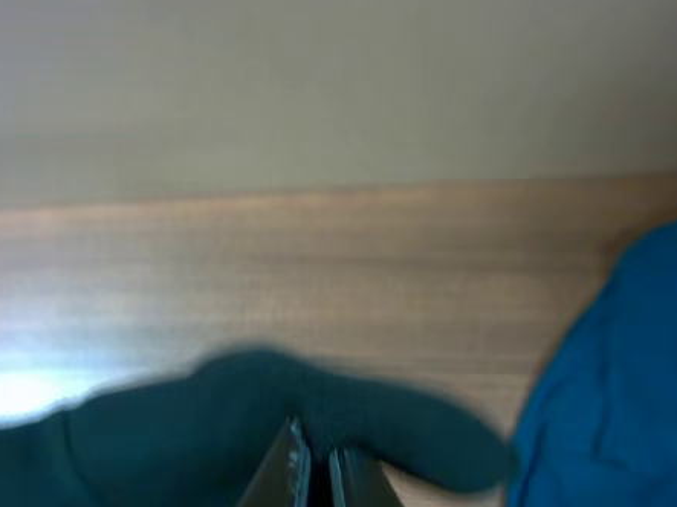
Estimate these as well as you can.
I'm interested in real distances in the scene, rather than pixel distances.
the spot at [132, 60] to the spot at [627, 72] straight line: 18 inches
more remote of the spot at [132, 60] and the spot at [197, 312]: the spot at [197, 312]
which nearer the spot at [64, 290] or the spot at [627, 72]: the spot at [627, 72]
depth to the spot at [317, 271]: 23 inches
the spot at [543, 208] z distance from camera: 24 inches
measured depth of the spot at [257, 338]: 21 inches
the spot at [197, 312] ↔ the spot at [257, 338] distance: 3 inches
